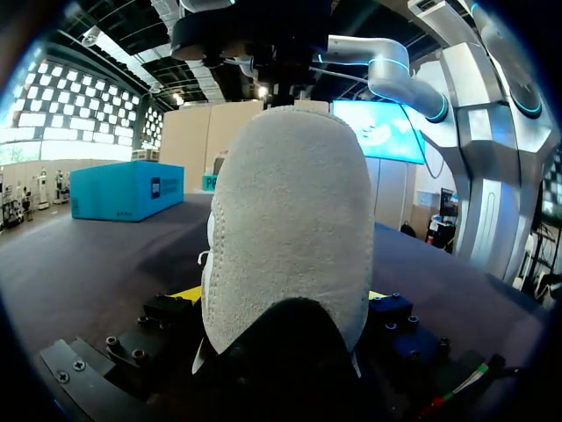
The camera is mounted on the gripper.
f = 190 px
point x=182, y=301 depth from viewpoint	0.07 meters.
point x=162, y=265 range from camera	0.18 meters.
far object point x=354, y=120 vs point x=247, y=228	Point x=354, y=120.
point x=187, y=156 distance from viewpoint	2.30 meters.
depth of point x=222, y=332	0.05 meters.
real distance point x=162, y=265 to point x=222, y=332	0.18 meters.
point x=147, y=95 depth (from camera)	4.39 meters.
